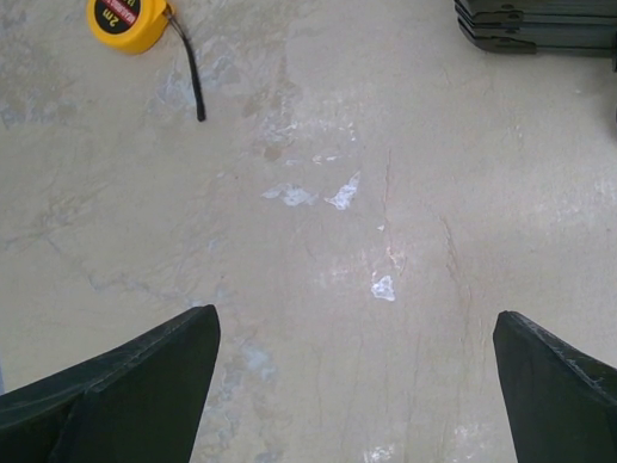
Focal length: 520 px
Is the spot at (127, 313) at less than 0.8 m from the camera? Yes.
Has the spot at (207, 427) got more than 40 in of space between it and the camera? No.
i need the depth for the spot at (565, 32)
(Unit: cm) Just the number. 26.6
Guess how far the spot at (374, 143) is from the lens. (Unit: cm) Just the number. 35.3
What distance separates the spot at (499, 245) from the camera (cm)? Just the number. 32.3
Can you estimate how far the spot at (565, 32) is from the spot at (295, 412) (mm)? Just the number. 302
